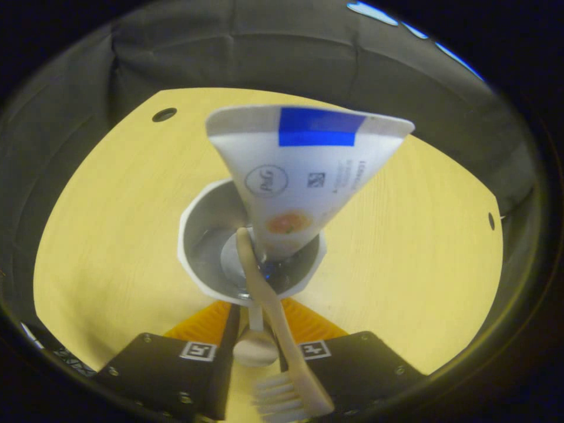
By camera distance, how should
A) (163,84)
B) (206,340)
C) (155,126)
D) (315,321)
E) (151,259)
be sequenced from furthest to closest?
1. (163,84)
2. (155,126)
3. (151,259)
4. (315,321)
5. (206,340)

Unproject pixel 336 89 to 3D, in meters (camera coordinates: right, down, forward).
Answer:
(0.158, -0.365, 0.390)

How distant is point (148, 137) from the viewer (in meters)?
0.266

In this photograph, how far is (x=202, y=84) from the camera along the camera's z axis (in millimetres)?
451

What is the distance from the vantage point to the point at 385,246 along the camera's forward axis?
0.215 meters

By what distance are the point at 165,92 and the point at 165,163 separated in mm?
358

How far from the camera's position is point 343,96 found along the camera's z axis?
1.312ft

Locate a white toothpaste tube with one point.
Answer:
[304,170]

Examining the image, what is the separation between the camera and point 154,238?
19.1 cm

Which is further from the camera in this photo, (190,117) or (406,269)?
(190,117)

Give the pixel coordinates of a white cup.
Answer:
(198, 235)

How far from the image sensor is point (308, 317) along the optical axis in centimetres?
10.4

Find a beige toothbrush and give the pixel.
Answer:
(271, 317)

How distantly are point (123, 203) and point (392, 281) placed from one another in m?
0.392

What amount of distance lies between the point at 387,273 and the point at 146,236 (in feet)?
1.009

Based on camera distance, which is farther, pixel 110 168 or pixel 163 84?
pixel 163 84

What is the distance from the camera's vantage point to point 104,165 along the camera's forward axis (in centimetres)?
23.2

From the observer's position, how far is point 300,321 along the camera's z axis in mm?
99

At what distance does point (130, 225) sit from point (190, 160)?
13.8 centimetres

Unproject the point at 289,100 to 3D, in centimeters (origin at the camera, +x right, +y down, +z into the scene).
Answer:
(2.6, -26.9, 34.0)
